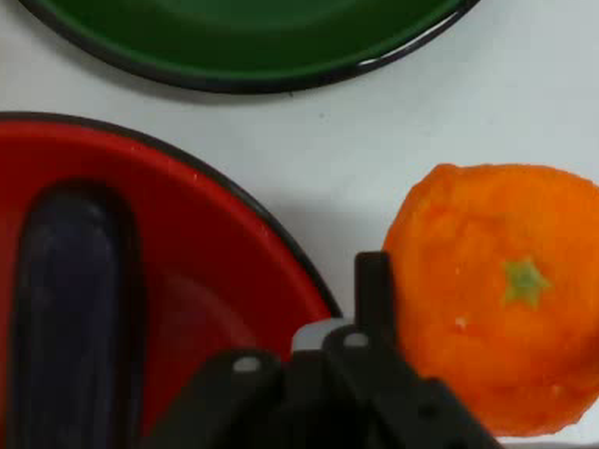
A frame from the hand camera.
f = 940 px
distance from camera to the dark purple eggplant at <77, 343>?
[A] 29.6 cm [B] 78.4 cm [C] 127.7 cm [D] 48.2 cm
A

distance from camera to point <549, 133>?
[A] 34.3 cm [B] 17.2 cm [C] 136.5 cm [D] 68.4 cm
A

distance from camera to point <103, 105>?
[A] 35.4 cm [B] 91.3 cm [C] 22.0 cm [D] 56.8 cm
A

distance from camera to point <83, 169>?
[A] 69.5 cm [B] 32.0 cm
B

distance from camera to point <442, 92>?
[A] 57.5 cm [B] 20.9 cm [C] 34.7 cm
C

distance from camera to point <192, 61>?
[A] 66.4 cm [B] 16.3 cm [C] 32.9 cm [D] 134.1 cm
C

